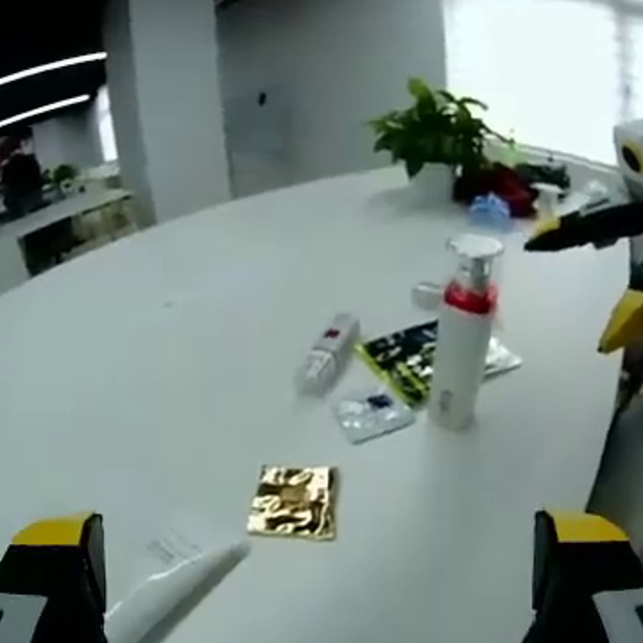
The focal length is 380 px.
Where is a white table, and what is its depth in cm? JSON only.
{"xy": [145, 362], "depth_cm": 44.7}
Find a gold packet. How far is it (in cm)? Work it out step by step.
Pixel: (294, 500)
Edge pixels: (252, 498), (335, 504)
Size in the image = √((335 − 252)² + (504 − 498)²) = 83 px
Actual size ≈ 6.4 cm
Depth = focal length × actual size ÷ size in the image = 380 × 6.4 ÷ 83 = 29.3 cm
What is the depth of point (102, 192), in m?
2.34
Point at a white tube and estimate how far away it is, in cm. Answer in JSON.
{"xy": [167, 581], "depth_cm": 20.4}
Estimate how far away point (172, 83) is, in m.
2.03
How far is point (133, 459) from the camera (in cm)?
31.9
